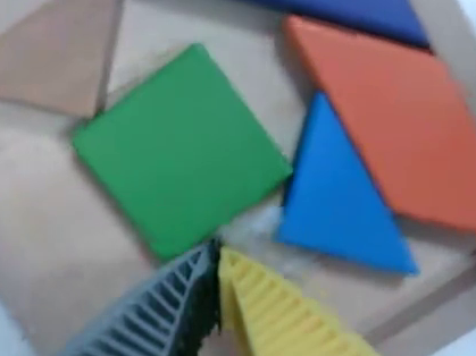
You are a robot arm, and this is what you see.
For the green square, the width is 4 centimetres.
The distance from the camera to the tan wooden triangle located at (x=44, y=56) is 11 centimetres.
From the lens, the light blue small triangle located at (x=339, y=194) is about 11 centimetres away.
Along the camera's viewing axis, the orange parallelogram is 11 centimetres out.
